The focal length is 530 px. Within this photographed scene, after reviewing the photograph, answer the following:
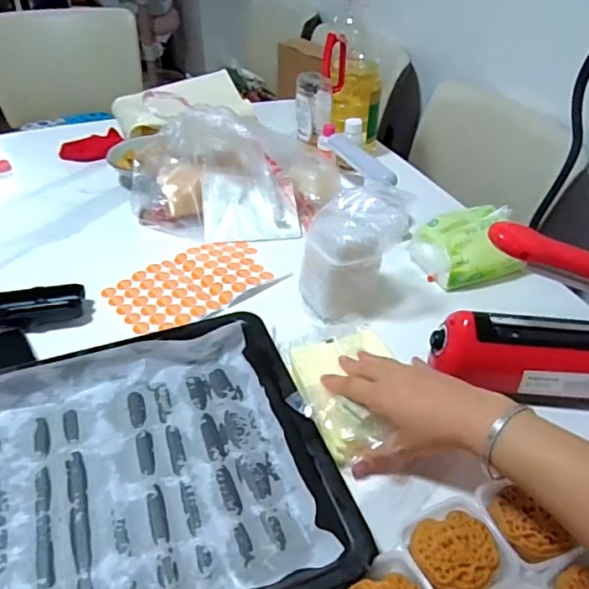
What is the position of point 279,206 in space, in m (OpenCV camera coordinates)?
(-0.022, -0.129, 0.771)

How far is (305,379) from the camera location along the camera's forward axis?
54.8 cm

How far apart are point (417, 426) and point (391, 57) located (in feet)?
3.206

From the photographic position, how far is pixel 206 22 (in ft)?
8.283

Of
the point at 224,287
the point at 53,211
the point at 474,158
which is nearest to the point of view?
the point at 224,287

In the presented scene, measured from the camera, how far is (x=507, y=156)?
0.966m

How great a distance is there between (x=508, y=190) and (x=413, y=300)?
452mm

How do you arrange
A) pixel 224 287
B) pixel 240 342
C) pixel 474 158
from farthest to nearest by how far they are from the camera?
pixel 474 158, pixel 224 287, pixel 240 342

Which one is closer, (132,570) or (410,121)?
(132,570)

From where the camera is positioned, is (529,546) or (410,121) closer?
(529,546)

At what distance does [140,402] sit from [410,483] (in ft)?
0.907

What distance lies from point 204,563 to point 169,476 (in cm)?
8.6

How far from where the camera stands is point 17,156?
0.939 meters

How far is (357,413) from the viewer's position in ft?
1.617

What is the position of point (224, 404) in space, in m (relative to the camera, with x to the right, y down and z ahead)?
(-0.072, 0.112, 0.539)

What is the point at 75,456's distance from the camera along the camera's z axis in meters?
0.492

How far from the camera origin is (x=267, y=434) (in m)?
0.511

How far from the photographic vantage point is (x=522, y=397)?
54.0 centimetres

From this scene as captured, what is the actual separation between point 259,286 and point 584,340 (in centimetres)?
37.4

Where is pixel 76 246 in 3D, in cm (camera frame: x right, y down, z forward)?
(-31.0, -6.8, 75.4)

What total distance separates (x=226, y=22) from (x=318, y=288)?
2.183 meters

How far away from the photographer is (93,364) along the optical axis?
1.811ft

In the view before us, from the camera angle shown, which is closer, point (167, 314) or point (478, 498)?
point (478, 498)
